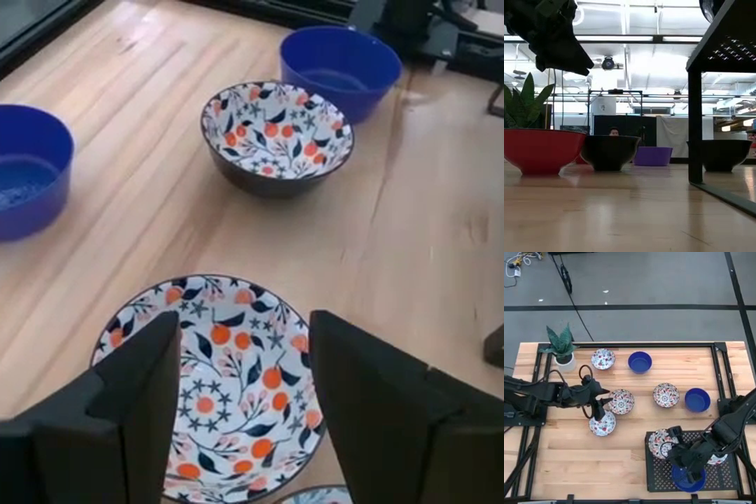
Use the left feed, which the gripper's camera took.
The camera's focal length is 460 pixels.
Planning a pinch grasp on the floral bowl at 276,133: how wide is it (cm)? 11.6 cm
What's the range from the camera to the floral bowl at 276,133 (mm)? 398 mm
